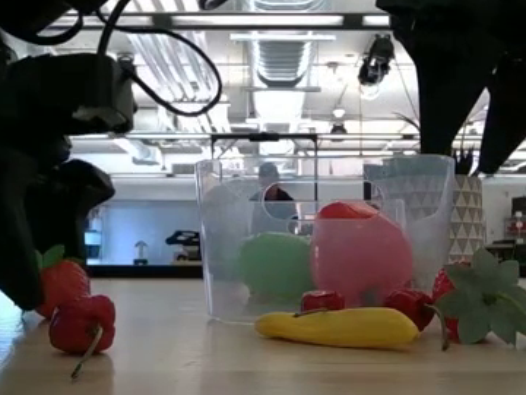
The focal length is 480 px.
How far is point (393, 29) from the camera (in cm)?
34.5
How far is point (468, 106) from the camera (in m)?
0.274
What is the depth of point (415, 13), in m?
0.247
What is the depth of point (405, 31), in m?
0.354
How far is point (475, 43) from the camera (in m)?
0.245
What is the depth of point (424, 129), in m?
0.295
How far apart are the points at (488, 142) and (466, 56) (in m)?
0.100
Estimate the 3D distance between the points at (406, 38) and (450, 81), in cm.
3.5
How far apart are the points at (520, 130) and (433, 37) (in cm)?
11.1
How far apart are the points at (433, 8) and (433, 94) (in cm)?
6.1
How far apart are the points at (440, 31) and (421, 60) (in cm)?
2.6
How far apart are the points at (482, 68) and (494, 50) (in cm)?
1.0
